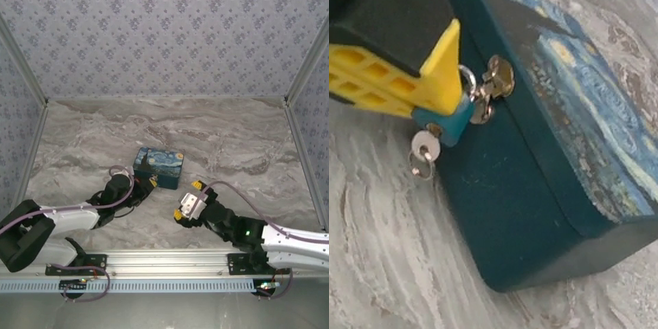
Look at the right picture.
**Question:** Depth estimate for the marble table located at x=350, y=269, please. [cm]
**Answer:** 23.6 cm

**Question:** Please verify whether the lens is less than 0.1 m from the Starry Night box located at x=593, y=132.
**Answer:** No

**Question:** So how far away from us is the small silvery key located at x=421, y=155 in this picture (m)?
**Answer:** 0.199 m

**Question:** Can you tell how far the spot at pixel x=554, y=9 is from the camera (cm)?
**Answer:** 30.2 cm

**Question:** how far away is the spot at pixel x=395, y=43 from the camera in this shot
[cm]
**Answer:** 16.5 cm

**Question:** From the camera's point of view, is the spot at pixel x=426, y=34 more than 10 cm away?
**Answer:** Yes

